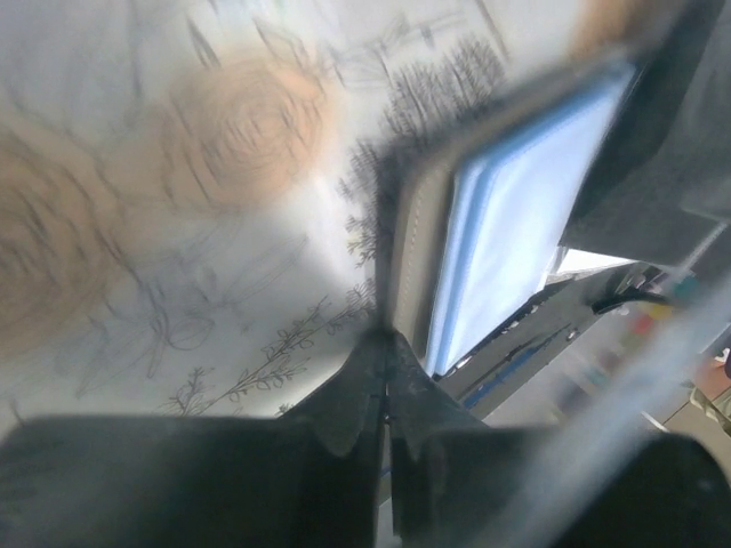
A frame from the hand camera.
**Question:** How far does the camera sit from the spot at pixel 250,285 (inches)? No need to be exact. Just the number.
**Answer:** 4

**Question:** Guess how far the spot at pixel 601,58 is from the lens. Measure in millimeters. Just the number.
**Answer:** 129

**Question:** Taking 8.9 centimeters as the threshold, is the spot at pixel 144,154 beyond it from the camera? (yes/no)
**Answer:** No

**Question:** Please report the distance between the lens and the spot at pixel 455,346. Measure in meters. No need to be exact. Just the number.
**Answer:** 0.17

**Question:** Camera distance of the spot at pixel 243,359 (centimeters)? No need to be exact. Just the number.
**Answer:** 11

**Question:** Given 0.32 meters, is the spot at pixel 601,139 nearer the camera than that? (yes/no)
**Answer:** Yes

